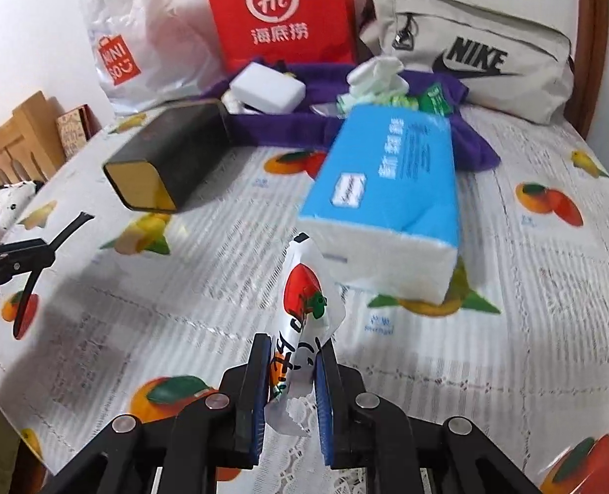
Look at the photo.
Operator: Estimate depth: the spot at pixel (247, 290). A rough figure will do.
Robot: I'd say 20 centimeters.
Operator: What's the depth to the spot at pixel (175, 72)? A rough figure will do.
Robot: Roughly 44 centimeters.
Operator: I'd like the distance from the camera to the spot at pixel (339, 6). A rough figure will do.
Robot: 36 centimeters from the camera.
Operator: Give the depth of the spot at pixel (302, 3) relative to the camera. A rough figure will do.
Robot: Roughly 37 centimeters.
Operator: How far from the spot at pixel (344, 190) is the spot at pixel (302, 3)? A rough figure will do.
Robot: I get 41 centimeters.
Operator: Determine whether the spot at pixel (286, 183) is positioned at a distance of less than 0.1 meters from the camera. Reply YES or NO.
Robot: NO
